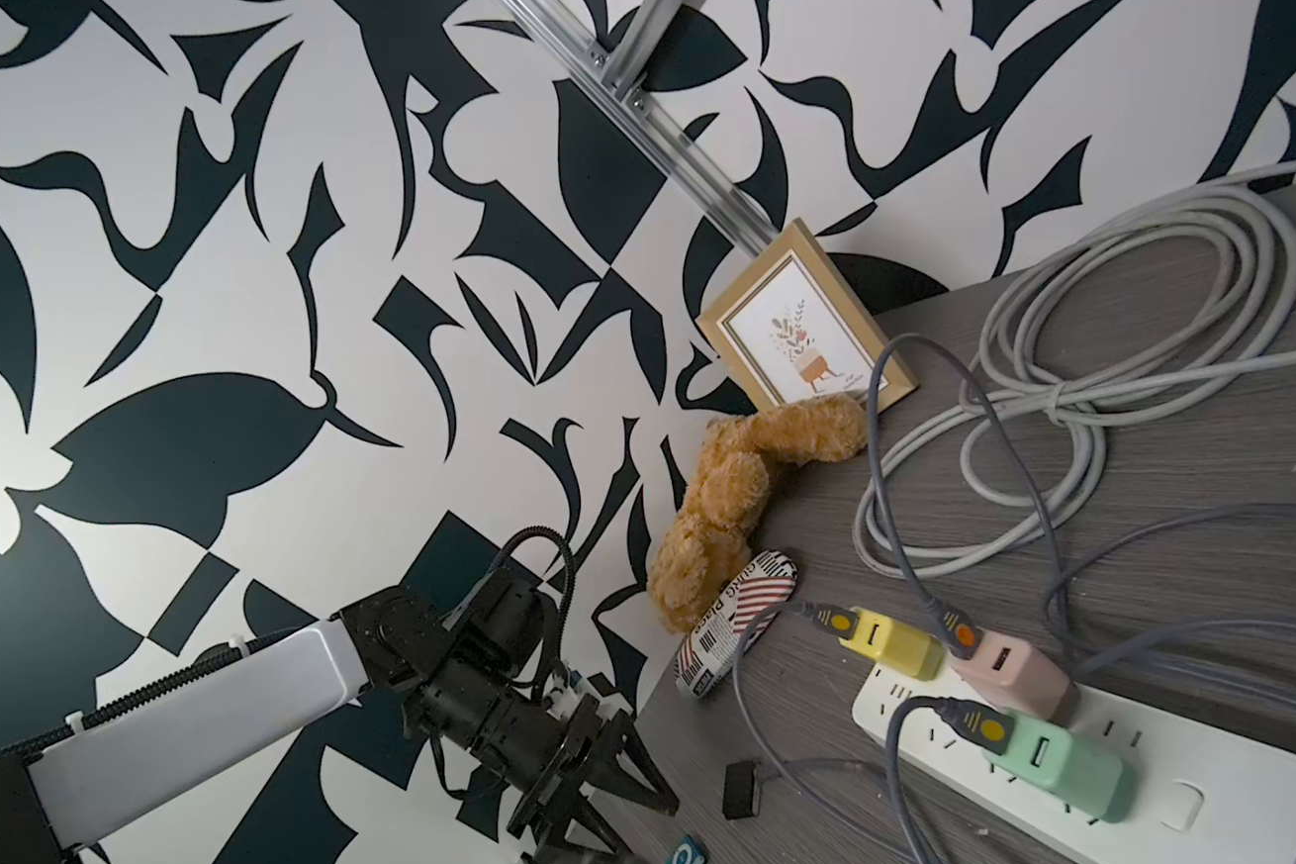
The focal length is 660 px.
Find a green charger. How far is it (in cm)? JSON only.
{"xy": [1028, 745], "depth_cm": 29.6}
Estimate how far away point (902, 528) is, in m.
0.55
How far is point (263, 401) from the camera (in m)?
0.66
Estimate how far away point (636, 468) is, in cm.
80.2
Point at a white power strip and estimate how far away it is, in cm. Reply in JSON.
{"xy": [1239, 816], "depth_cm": 26.3}
